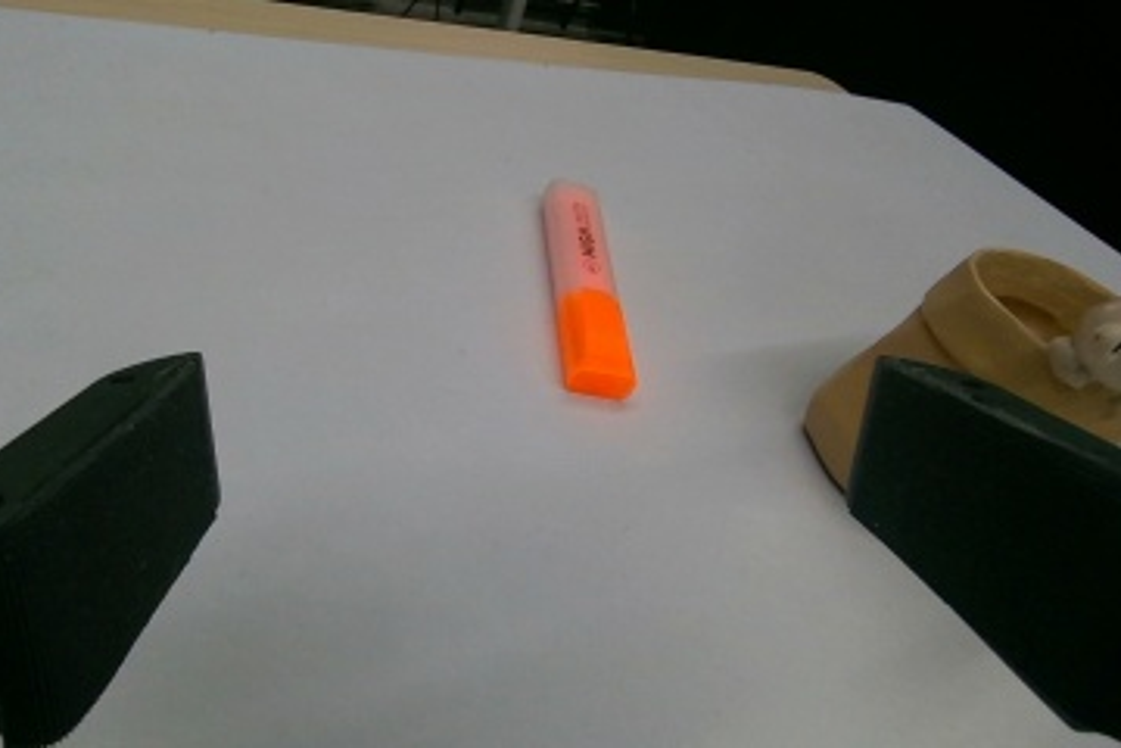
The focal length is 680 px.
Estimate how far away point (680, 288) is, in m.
0.300
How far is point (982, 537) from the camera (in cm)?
7.6
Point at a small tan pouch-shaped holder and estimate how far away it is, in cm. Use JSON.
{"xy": [991, 350], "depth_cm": 19.4}
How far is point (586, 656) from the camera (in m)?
0.173
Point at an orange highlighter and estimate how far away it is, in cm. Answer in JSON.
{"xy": [593, 325], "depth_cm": 24.0}
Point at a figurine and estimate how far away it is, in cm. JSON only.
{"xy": [1100, 356], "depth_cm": 16.7}
